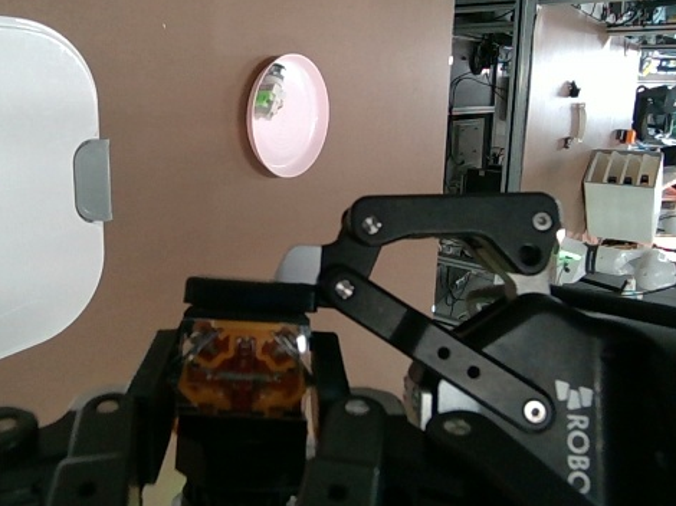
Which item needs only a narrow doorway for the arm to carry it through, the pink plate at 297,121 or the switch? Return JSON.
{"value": "the switch"}
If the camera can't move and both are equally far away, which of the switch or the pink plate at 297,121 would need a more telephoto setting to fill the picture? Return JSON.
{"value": "the switch"}
